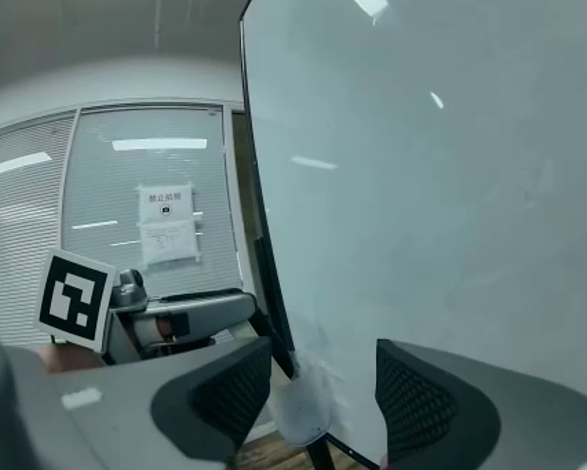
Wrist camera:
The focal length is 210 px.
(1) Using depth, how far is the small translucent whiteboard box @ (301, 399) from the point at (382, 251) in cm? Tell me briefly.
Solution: Roughly 18.7 centimetres.
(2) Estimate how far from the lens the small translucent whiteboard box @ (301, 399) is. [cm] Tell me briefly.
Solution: Its depth is about 19.4 centimetres.
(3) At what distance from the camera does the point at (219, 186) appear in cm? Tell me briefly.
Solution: The camera is 135.1 centimetres from the point at (219, 186).
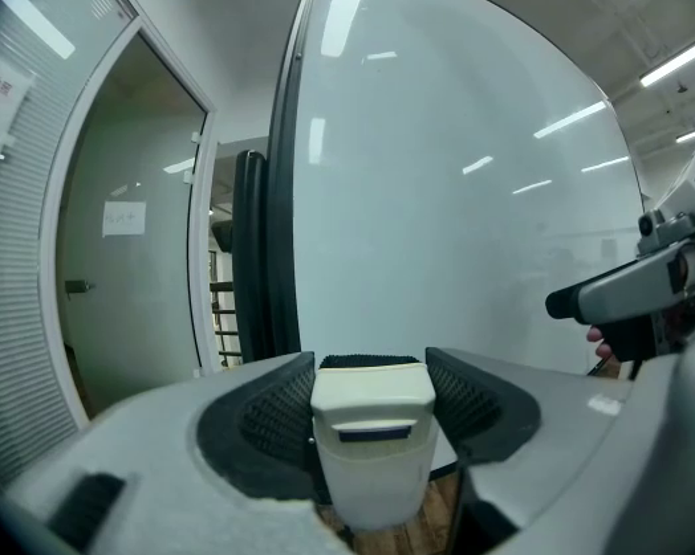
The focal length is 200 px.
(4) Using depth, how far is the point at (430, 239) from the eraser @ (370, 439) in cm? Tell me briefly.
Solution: Roughly 13.7 centimetres.
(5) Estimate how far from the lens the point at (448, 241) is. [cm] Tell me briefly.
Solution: Its depth is about 15.0 centimetres.
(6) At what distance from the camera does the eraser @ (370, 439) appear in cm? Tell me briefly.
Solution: The camera is 6.5 centimetres from the eraser @ (370, 439).
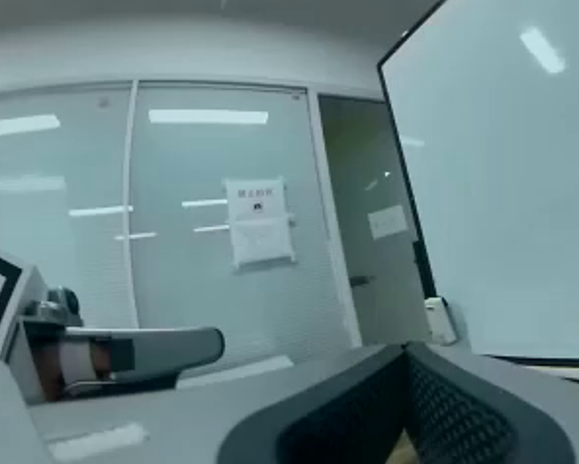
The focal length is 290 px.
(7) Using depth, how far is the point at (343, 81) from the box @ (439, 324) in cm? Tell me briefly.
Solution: Roughly 192.3 centimetres.
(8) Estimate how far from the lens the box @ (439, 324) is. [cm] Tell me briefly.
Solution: Its depth is about 60.8 centimetres.
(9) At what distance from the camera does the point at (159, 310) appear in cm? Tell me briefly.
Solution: The camera is 152.1 centimetres from the point at (159, 310).
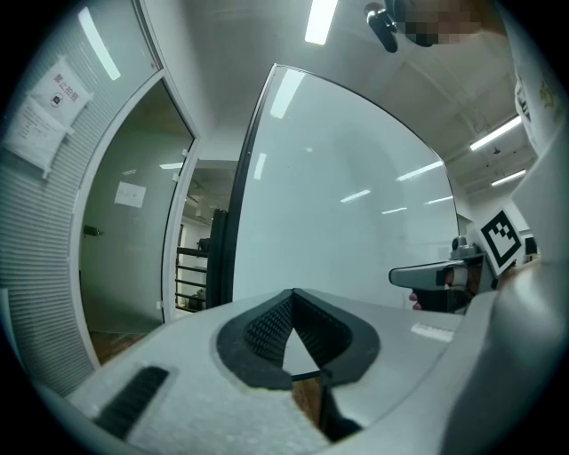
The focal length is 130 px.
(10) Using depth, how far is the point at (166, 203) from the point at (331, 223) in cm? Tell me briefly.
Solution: Roughly 161.6 centimetres.
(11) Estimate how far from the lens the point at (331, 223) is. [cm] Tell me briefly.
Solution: Its depth is about 24.6 centimetres.
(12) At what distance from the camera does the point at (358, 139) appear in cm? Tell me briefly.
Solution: The camera is 30.3 centimetres from the point at (358, 139).
